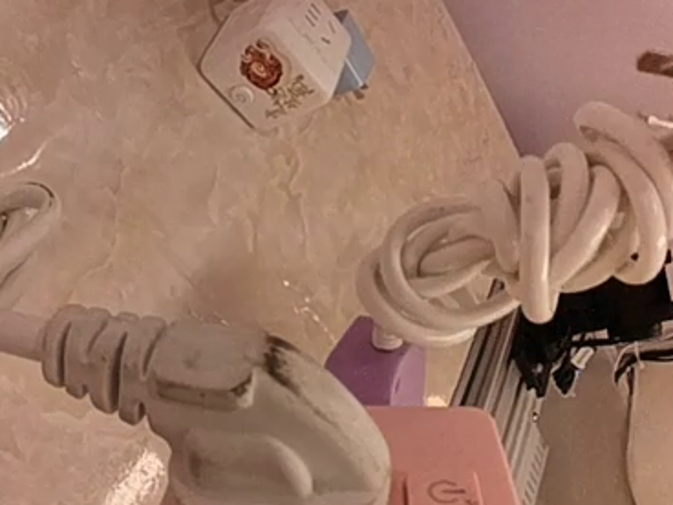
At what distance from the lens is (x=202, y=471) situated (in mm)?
84

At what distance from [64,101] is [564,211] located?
21.4 centimetres

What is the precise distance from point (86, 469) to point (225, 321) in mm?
105

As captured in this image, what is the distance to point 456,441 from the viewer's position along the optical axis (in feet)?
0.359

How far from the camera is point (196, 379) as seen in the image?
8.2 cm

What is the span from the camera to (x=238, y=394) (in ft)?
0.267

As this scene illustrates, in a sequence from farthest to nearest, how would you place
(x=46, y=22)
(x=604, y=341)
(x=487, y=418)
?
(x=604, y=341) > (x=46, y=22) > (x=487, y=418)

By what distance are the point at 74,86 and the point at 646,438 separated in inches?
34.28

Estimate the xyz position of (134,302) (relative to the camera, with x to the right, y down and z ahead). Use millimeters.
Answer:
(-88, 22, 272)

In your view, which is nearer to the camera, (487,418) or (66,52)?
(487,418)

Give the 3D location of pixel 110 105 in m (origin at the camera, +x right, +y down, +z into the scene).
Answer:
(-0.105, -0.069, 0.284)

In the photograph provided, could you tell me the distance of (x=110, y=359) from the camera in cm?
8.6

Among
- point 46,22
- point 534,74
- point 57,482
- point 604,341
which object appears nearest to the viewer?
point 57,482

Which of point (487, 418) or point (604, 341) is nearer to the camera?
point (487, 418)

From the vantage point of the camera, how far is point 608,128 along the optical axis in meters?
0.153

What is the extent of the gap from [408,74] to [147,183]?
31.5 cm

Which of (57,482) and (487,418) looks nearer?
(487,418)

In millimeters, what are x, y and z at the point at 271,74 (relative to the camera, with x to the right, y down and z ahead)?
(-33, -92, 324)

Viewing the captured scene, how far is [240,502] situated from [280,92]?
0.908ft

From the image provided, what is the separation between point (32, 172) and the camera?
24.4 centimetres

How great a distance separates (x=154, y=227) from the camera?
291mm

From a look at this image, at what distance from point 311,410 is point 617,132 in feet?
0.369

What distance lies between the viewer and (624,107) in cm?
69.5
